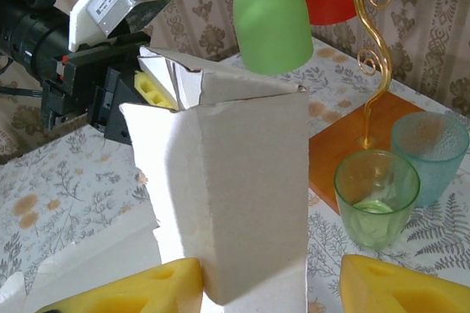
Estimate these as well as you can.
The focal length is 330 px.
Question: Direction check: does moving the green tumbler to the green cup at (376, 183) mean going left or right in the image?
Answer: right

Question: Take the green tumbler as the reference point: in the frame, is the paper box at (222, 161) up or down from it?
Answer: down

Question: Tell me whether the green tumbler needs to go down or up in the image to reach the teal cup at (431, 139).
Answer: down

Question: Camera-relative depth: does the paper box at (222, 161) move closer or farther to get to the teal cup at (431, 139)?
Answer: farther

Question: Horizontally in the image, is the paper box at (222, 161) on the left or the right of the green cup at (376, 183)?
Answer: left

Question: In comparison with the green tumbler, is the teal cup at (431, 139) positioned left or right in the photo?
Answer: right

